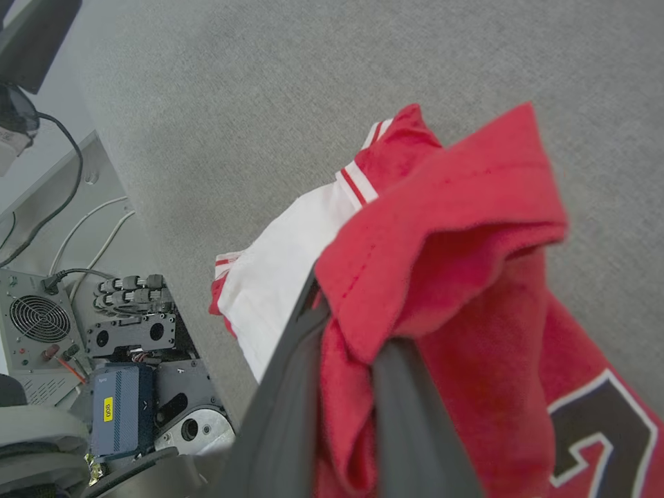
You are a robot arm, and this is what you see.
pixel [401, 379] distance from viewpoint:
65 mm
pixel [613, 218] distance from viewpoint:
166 mm
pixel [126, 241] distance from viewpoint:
802 mm
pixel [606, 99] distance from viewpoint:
184 mm
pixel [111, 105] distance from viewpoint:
353 mm
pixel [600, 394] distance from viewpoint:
143 mm
